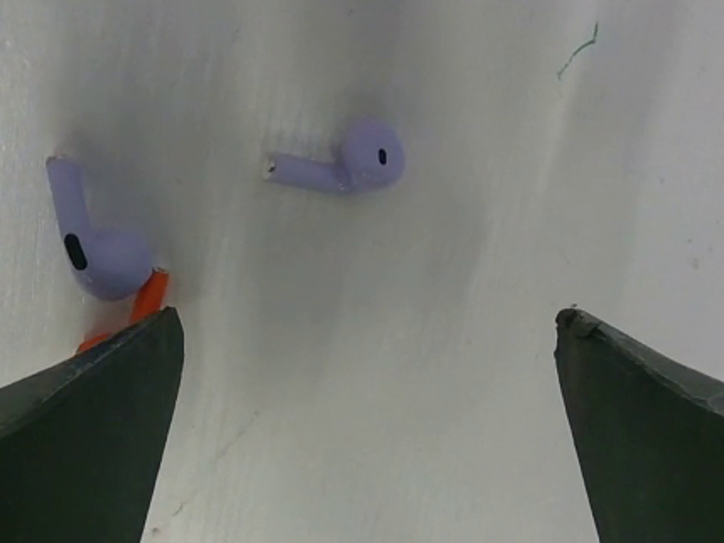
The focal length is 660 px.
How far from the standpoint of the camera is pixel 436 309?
0.596ft

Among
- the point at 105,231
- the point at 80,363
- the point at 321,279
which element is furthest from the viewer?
the point at 321,279

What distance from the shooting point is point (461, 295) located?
183 millimetres

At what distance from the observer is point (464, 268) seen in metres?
0.180

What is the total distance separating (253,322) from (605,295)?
106 mm

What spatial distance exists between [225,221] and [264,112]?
0.027m

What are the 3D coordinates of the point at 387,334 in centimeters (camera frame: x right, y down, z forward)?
(0.7, 1.7, 18.0)

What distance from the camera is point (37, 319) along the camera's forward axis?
15.0 cm

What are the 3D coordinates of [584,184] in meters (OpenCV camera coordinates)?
(0.062, -0.024, 0.182)

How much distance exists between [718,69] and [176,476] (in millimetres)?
187

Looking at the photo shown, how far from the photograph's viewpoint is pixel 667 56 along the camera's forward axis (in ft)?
0.576

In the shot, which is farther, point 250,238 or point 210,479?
point 210,479

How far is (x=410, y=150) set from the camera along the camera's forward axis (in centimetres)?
16.3

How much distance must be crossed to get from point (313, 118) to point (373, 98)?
0.015 m

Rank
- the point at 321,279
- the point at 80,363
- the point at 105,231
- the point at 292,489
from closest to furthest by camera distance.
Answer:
1. the point at 80,363
2. the point at 105,231
3. the point at 321,279
4. the point at 292,489

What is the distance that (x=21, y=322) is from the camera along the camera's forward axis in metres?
0.149

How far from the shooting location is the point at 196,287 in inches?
6.24

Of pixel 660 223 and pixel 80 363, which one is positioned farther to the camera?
pixel 660 223

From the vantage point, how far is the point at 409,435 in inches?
7.67

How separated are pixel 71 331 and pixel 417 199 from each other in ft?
0.290

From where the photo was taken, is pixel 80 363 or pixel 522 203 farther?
pixel 522 203

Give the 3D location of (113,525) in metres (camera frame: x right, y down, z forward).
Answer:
(-0.042, 0.043, 0.113)
